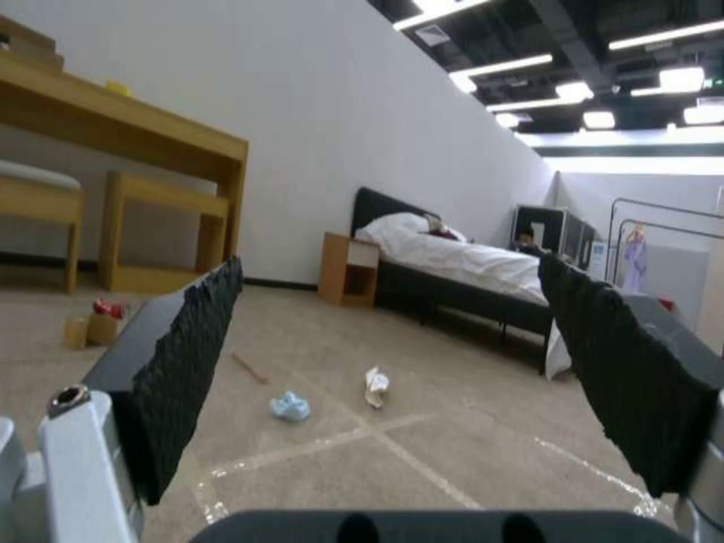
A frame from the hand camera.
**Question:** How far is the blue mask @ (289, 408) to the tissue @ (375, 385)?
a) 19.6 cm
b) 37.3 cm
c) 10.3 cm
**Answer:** b) 37.3 cm

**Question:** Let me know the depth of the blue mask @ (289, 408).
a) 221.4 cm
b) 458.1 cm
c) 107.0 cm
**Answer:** c) 107.0 cm

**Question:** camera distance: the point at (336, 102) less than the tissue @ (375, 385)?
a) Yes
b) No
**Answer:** b) No

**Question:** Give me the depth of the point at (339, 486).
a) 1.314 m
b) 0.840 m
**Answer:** b) 0.840 m

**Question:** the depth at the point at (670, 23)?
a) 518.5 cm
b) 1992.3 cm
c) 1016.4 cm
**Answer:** a) 518.5 cm

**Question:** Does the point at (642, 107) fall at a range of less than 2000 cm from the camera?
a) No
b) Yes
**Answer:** b) Yes

